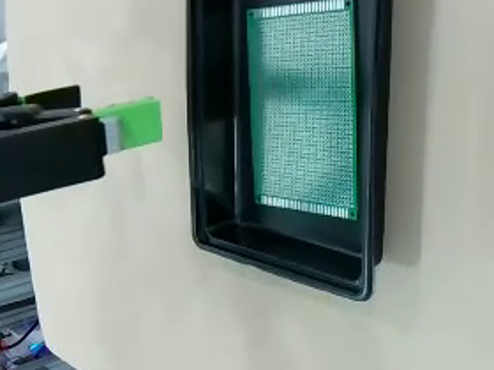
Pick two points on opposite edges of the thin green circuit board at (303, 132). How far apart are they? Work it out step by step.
Actual span ≈ 12.1 cm
Edge pixels: (300, 3), (305, 213)
Span in pixels = √((305 - 300)² + (213 - 3)²) = 210 px
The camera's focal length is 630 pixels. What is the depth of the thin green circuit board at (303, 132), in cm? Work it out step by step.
Distance = focal length × actual span / span in pixels = 630 × 12.1 / 210 = 36.3 cm
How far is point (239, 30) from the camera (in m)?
0.367
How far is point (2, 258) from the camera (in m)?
1.976
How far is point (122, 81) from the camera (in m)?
0.461
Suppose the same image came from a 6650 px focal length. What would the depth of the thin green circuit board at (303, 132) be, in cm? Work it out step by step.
Distance = focal length × actual span / span in pixels = 6650 × 12.1 / 210 = 383.2 cm
